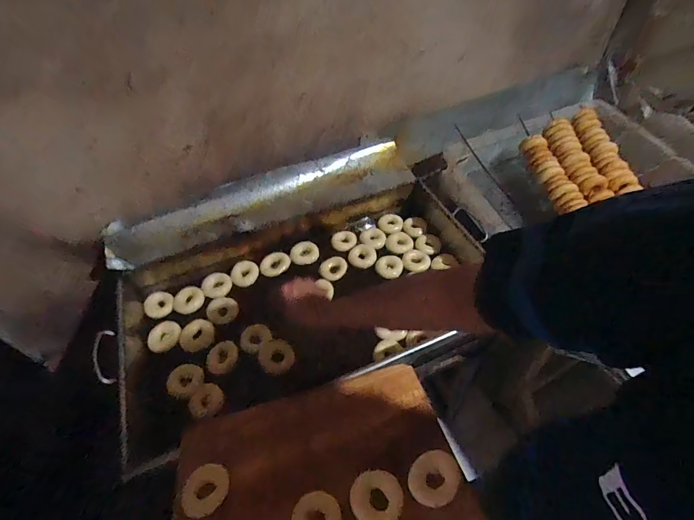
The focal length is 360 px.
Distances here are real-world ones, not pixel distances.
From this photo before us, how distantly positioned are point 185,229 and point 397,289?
637 millimetres

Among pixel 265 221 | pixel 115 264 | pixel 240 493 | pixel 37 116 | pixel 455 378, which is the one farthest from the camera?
pixel 455 378

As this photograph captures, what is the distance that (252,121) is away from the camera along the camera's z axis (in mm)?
933

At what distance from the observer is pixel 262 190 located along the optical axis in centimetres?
100.5

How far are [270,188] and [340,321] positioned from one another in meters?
0.56

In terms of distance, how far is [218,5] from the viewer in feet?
2.36

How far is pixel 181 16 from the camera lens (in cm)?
71.8

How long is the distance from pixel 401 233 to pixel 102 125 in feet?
2.57

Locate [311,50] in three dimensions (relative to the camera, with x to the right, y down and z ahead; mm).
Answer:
(-90, -530, 914)

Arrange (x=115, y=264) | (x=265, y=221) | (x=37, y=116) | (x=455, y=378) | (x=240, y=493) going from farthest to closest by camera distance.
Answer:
(x=455, y=378) > (x=265, y=221) > (x=115, y=264) > (x=37, y=116) > (x=240, y=493)

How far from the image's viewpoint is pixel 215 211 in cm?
96.0

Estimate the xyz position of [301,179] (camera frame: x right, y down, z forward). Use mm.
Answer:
(-132, -230, 1038)

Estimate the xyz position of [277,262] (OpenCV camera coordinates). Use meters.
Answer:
(-0.196, 0.007, 1.015)

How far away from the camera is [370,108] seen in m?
1.09

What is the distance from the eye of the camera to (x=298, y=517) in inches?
20.04

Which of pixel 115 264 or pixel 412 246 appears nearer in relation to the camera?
pixel 115 264

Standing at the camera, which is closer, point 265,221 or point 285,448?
point 285,448

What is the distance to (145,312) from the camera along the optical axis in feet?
3.01

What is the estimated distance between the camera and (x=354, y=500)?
513 millimetres

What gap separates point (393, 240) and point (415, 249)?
0.249 feet

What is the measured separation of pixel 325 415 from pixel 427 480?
7.43 inches

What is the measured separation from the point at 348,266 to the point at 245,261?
0.28 m
